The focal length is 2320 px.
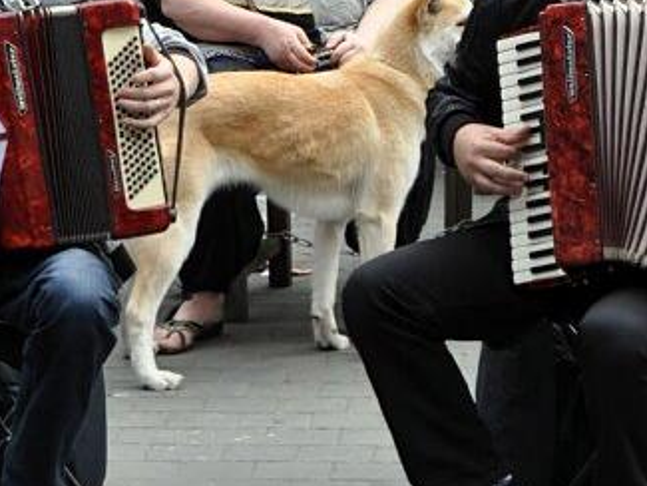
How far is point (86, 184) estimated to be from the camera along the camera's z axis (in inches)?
183

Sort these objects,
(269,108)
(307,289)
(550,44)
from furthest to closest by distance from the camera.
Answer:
(307,289) > (269,108) > (550,44)

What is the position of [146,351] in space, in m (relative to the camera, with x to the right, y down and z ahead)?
(-0.49, 0.30, 6.46)

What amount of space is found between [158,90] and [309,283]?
326cm

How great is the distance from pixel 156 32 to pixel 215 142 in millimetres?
1215

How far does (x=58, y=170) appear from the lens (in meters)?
4.62

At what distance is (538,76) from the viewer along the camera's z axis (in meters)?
4.59

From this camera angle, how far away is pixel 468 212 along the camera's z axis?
289 inches

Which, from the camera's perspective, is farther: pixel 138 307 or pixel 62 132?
pixel 138 307

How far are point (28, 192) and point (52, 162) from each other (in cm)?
8

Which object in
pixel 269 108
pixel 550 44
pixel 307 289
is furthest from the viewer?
pixel 307 289

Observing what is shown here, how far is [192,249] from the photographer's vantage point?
6948mm

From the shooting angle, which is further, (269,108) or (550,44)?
(269,108)

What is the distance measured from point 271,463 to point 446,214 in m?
1.56

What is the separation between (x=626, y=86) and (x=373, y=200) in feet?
6.67

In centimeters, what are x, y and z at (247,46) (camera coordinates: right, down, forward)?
(-22, -57, 671)

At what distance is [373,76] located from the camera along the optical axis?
21.4 ft

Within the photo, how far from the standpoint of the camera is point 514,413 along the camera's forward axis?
16.8 ft

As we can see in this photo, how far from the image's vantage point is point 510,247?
4.81 m

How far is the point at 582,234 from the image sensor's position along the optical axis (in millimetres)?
4569

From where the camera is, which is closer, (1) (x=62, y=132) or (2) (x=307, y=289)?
(1) (x=62, y=132)

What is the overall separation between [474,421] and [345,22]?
2.26m

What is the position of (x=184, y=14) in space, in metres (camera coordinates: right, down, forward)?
(-0.41, -0.66, 6.70)
